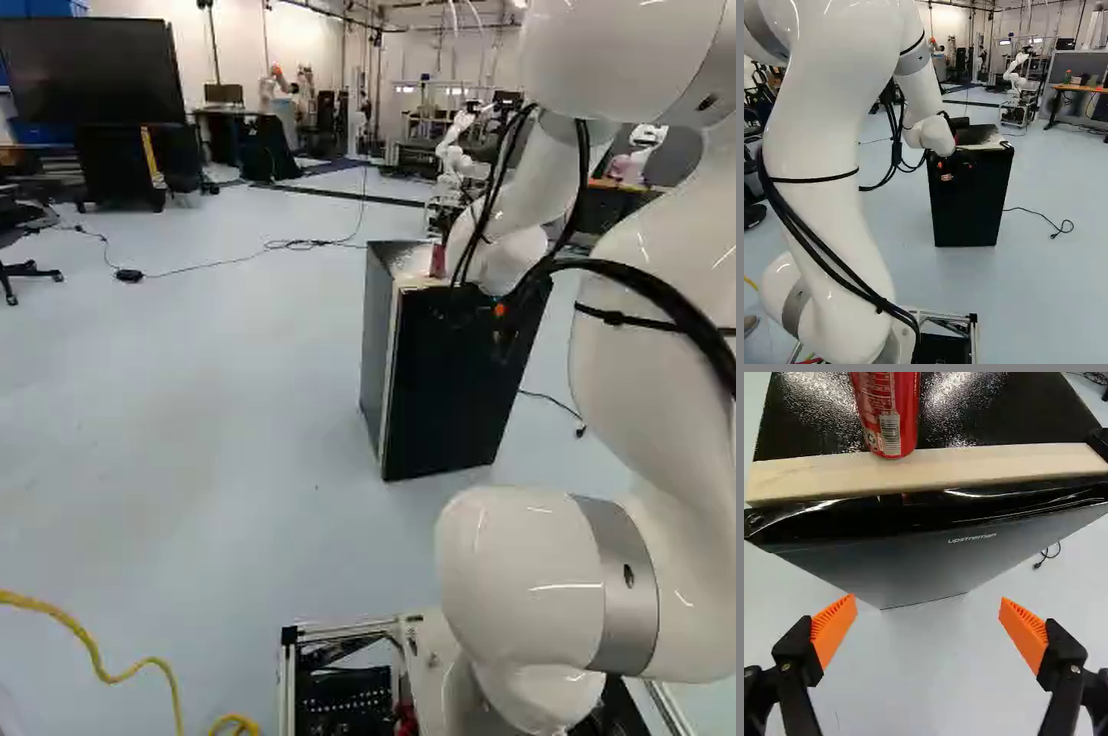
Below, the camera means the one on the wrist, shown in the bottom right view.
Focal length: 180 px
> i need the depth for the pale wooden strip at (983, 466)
~21.7 cm.
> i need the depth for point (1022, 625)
~13.7 cm.
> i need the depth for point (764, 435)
~21.3 cm.
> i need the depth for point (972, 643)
~88.0 cm.
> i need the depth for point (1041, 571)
~108.0 cm.
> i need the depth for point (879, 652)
~78.8 cm.
